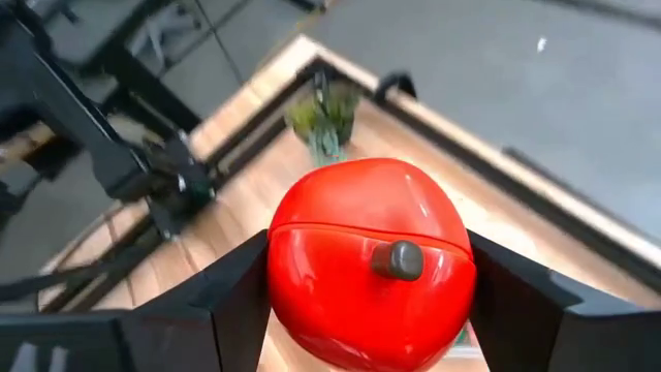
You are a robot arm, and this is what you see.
Prompt: Need the farther of pixel (76,207) and pixel (228,114) from the camera.
Response: pixel (76,207)

Prompt: Identify whichever of pixel (502,194) and pixel (176,78) lies farther from the camera.
Response: pixel (176,78)

Prompt: depth of pixel (471,61)
Report lengths in m.
Response: approx. 1.65 meters

Prompt: the depth at pixel (64,287)? Report lengths in m.
Response: approx. 0.63 meters

Prompt: What's the distance to pixel (529,147) from the camera position? Report lengths in m.
Response: approx. 1.36 meters

